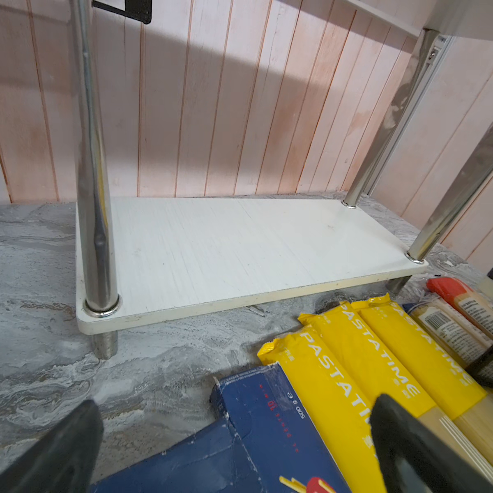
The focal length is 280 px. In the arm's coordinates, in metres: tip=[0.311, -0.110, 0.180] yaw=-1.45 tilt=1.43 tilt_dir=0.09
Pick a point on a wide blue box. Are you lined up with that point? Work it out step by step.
Wide blue box: at (258, 439)
Where the gripper would land if it went straight down: below the picture
Offset right in the picture ~ 0.043 m
Offset up in the picture ~ 0.047 m
Picture right, in the arm's axes = (cos(yaw), sin(yaw)) = (cos(-1.45), sin(-1.45)) = (0.121, -0.993)
Picture up, in the arm's axes = (-sin(yaw), cos(yaw)) = (0.993, 0.121)
Move = offset right * picture right + offset up * picture up = 0.043 * (0.121, -0.993) + 0.047 * (0.993, 0.121) = (0.052, -0.037) m
Target = tip + move = (0.311, -0.110) + (0.052, -0.037) = (0.363, -0.147) m
Length of the move = sqrt(0.052**2 + (-0.037)**2) = 0.064 m
Lined up (within 0.02 m)? 0.064 >= 0.02, so no
